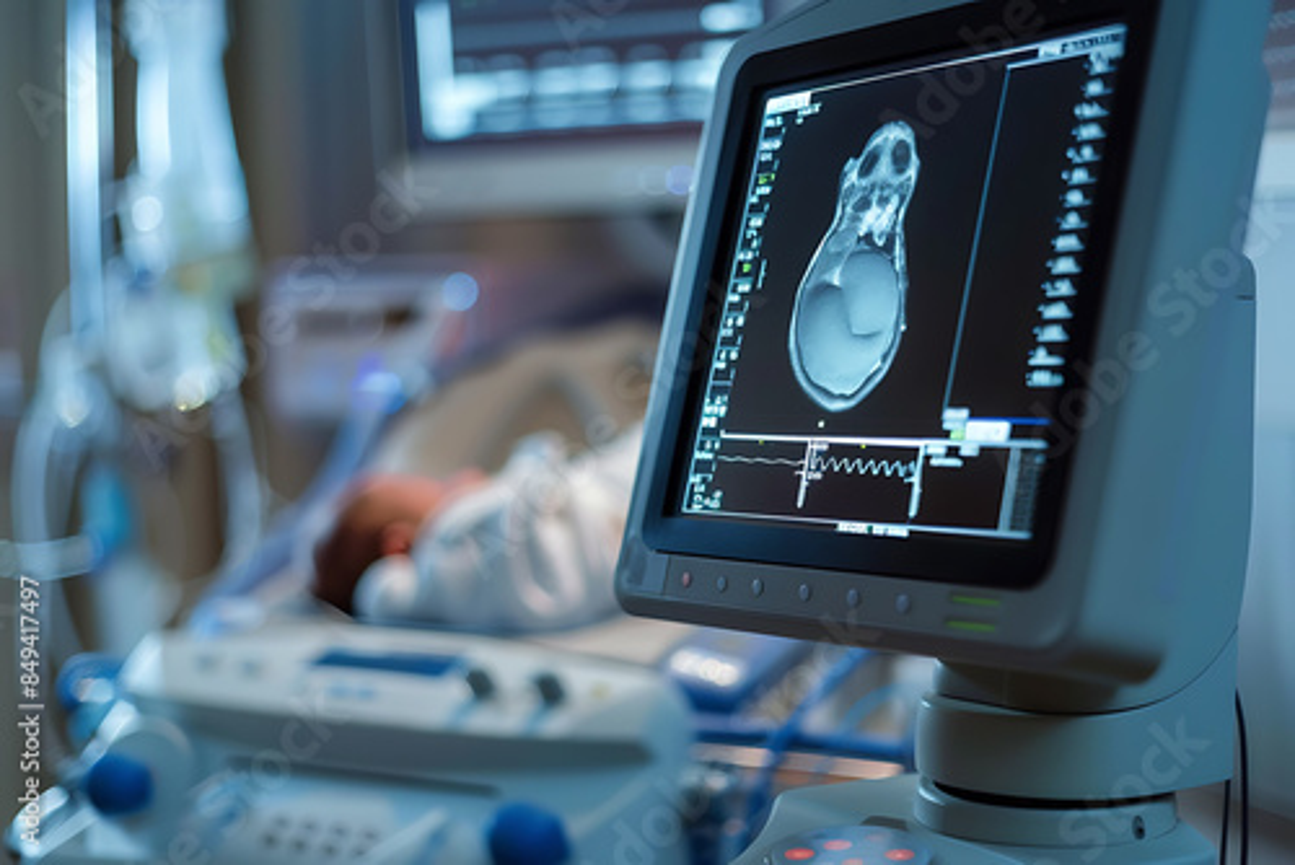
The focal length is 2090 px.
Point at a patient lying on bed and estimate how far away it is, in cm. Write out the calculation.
Pixel: (485, 539)
Endpoints: (314, 571), (622, 516)
Apparent size = √((622 - 314)² + (571 - 516)²) = 313 px
True size ≈ 33.0 cm
Depth = focal length × true size / apparent size = 2090 × 33.0 / 313 = 220.4 cm
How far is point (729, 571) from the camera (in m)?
1.450
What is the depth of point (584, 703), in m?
1.888
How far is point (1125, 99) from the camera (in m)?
1.310
